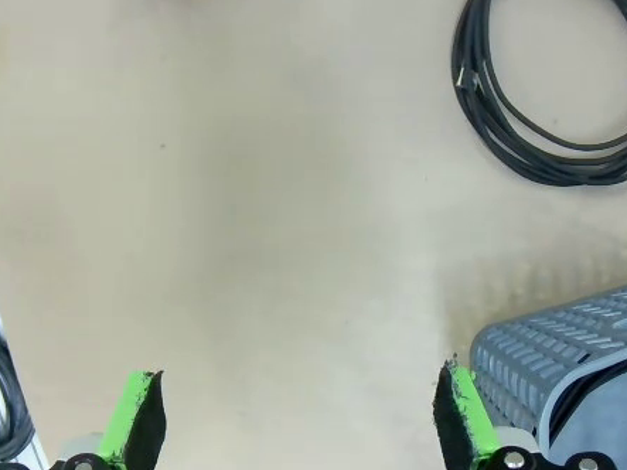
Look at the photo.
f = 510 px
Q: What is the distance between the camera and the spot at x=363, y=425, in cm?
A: 31.6 centimetres.
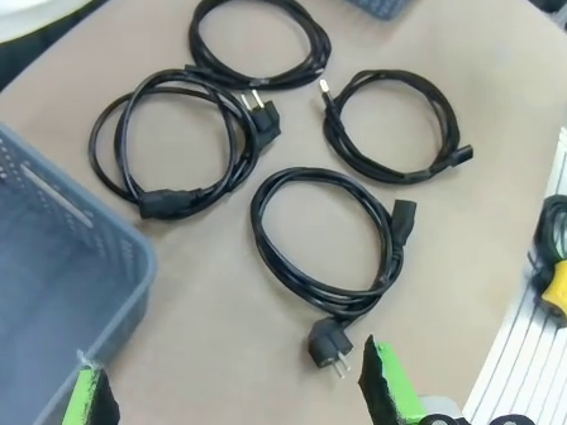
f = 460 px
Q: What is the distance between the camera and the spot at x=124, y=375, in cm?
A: 36.0 centimetres.
